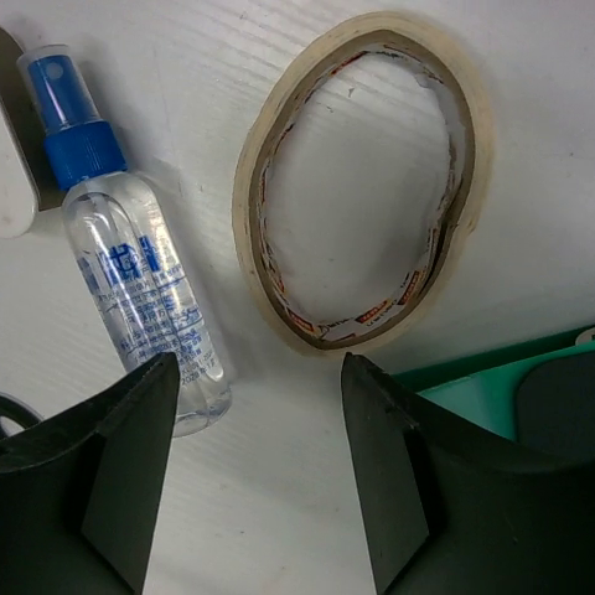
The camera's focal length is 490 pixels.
Seen from in front of a backlit sign showing this photo, does the blue cap at x=83, y=151 appear to the left or right of the tape roll?
Left

Starting at the blue cap at x=83, y=151 in the picture, which direction, right or left, leads horizontally to the tape roll?
Right

Suppose the wrist-camera picture is spun 180 degrees. Of the blue cap at x=83, y=151 or the tape roll, which ends up closer to the image's top?
The blue cap

